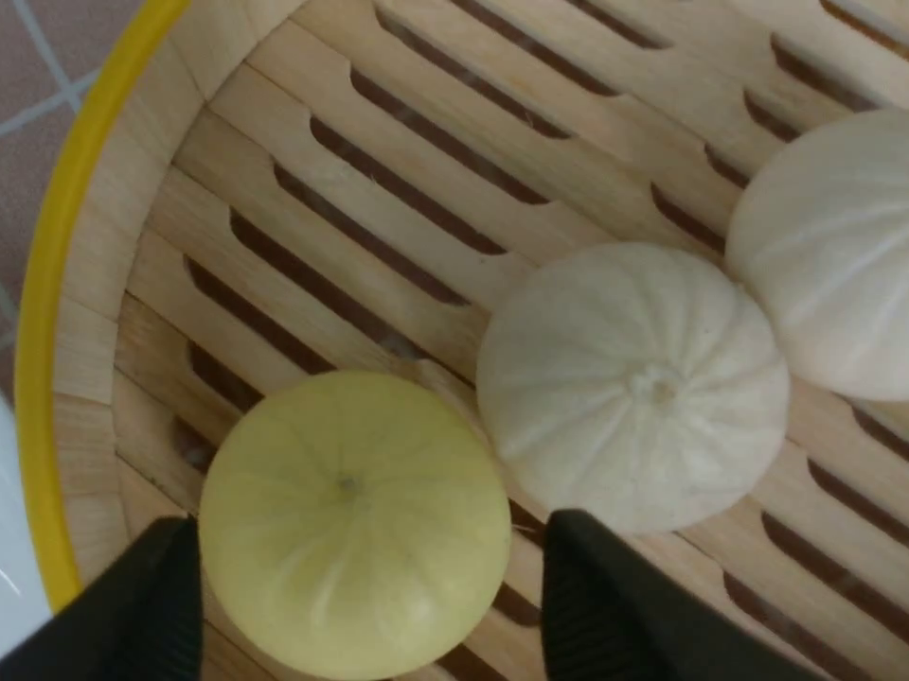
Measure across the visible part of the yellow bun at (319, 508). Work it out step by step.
Actual span ≈ 5.5 cm
Opposite edges: (215, 456), (495, 596)
Span in the image = √((495 − 215)² + (596 − 456)²) = 313 px
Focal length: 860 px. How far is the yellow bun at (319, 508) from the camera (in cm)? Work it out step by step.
Distance from the camera = focal length × actual span ÷ span in the image = 860 × 5.5 ÷ 313 = 15.1 cm
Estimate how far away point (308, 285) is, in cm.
18.6
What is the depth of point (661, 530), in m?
0.148
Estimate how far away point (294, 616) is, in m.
0.142
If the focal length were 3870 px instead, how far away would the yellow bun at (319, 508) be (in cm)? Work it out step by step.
Distance from the camera = focal length × actual span ÷ span in the image = 3870 × 5.5 ÷ 313 = 68.0 cm
